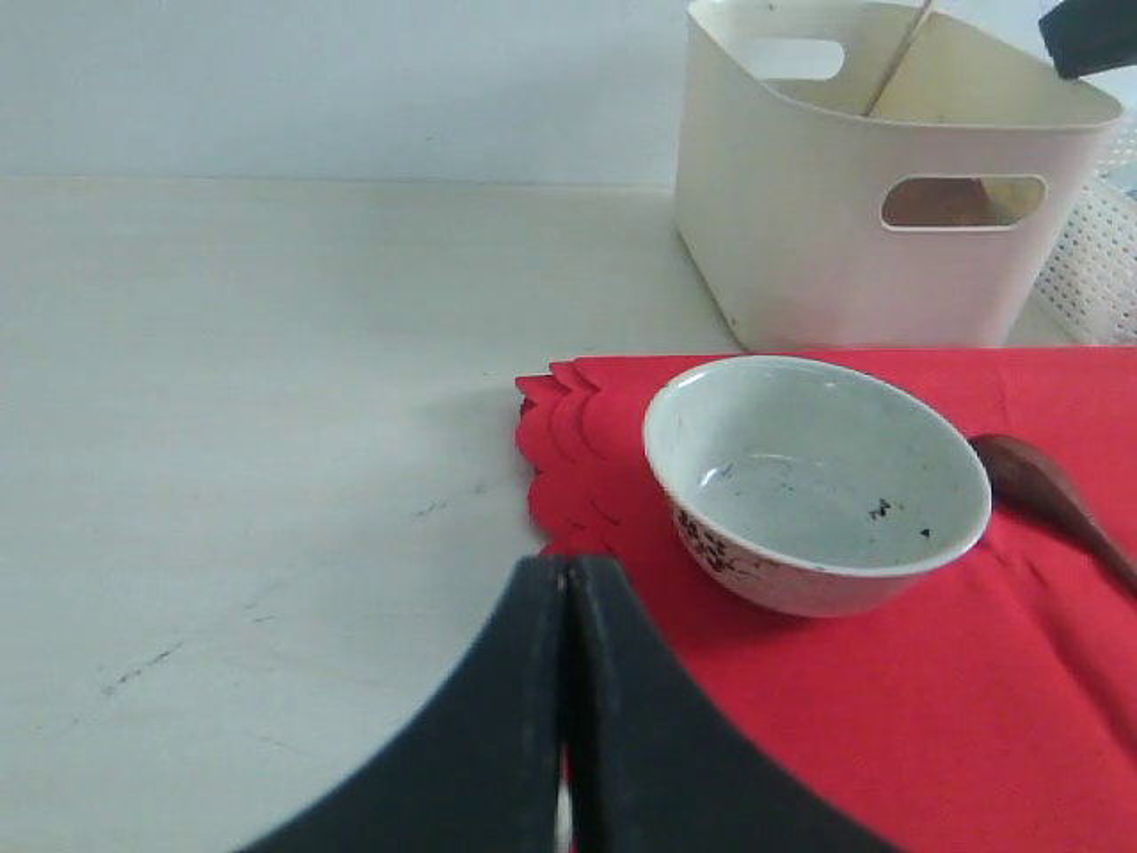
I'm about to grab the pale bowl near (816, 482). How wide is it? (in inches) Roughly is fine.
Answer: 4 inches.
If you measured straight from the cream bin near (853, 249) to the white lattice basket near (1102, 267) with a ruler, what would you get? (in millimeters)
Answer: 187 millimeters.
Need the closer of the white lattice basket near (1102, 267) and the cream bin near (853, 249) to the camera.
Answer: The cream bin.
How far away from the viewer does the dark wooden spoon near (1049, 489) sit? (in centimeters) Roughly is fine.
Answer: 38 centimeters.
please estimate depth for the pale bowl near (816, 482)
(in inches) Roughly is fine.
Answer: 16 inches.
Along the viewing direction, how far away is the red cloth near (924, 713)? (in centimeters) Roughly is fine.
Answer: 30 centimeters.
